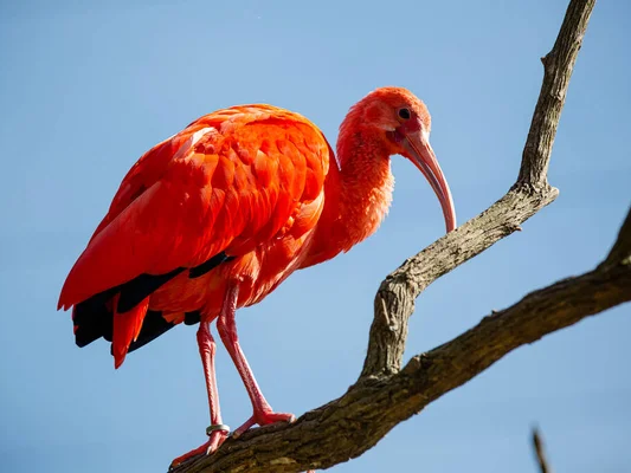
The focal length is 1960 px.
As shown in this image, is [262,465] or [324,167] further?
[324,167]

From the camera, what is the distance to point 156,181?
11.9m

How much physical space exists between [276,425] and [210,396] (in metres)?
2.74

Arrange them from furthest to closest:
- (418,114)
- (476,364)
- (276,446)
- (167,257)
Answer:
(418,114) > (167,257) > (276,446) > (476,364)

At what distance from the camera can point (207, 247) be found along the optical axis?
38.7 ft

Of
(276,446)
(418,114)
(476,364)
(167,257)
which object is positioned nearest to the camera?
(476,364)

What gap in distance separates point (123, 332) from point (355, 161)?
9.12 feet

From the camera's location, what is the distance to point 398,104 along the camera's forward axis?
46.6 ft

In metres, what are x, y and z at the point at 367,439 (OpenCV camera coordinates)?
(0.24, 0.93, 8.98)

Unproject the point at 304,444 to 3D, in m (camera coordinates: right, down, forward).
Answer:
(-0.05, 1.00, 9.45)

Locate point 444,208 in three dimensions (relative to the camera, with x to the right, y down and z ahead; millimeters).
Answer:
(936, -202, 14211)

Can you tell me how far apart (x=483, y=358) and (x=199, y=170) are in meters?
4.10

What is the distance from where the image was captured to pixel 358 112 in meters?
14.4

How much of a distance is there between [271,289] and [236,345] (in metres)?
1.13

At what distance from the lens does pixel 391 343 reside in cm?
939

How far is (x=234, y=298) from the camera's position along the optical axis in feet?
41.9

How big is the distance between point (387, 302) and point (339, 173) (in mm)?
4210

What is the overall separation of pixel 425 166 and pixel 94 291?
3762mm

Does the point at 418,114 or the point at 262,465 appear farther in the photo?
the point at 418,114

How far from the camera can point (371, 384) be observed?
29.4ft

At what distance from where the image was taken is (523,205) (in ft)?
37.3

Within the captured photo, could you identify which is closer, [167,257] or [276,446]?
[276,446]

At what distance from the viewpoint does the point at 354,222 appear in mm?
13805
